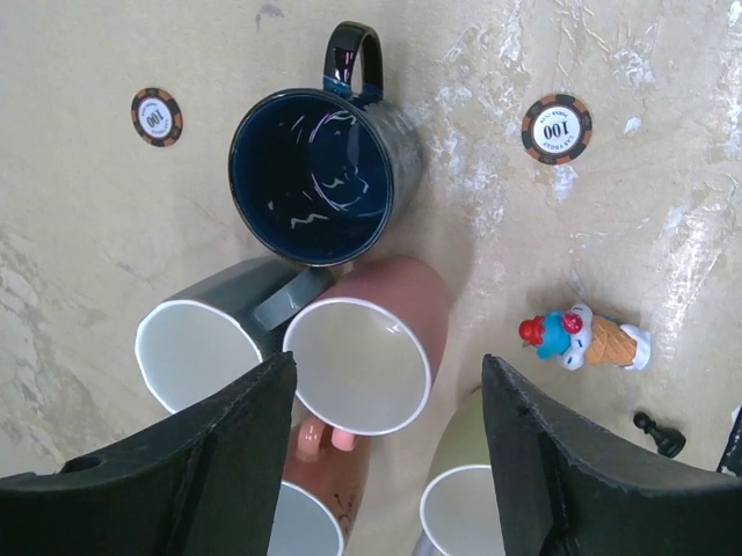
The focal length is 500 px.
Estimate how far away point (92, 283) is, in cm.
41.7
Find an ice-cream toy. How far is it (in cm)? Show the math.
Position in the image: (575, 336)
Opposite edges: (521, 337), (649, 337)
Size in pixels = 649 − 521 = 128 px
Actual size ≈ 7.8 cm
Distance = focal length × actual size / size in pixels = 500 × 7.8 / 128 = 30.5 cm
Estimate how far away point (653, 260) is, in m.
0.302
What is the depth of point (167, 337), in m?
0.280
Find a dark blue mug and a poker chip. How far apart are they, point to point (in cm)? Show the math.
Dark blue mug: at (326, 167), depth ≈ 32.3 cm
Poker chip: at (559, 116), depth ≈ 28.4 cm
Difference across the image ≈ 14.1 cm
Depth difference = 32.3 − 28.4 = 3.9 cm
Total distance = √(difference across the image² + depth difference²) = √(14.1² + 3.9²) = 14.6 cm
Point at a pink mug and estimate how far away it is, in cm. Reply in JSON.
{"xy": [340, 327], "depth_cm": 28.4}
